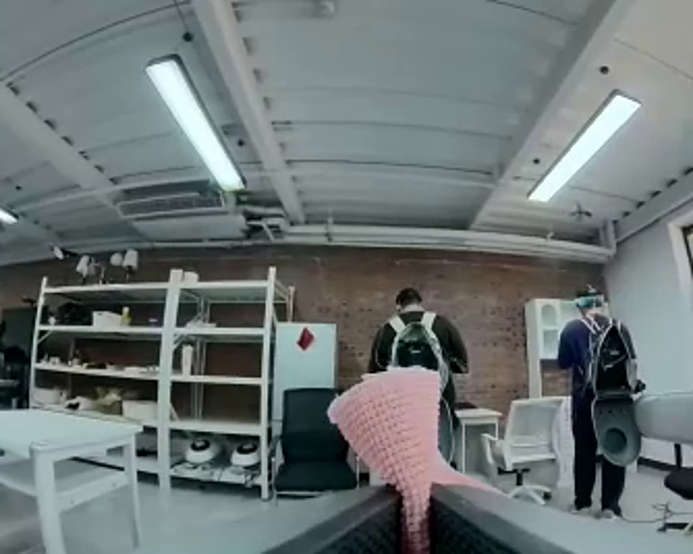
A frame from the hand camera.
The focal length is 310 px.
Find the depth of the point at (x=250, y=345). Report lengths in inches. 127.4 inches
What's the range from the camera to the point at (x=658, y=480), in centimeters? 153.1 centimeters
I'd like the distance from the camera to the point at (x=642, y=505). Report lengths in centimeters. 124.7 centimeters
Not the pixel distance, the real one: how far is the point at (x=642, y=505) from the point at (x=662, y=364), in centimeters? 153.5 centimeters
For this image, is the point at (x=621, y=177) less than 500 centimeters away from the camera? yes
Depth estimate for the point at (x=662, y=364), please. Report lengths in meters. 2.045 meters
